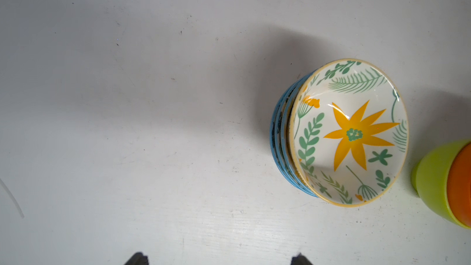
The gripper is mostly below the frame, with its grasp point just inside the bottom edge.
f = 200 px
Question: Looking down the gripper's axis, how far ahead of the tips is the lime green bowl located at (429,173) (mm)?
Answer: Approximately 160 mm.

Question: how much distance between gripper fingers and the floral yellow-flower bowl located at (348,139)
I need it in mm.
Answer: About 198 mm straight-line.

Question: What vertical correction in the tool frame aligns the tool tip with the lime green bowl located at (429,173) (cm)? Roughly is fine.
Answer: It's 5 cm down.

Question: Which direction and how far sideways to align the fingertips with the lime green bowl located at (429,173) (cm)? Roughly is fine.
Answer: It comes to 28 cm to the right.

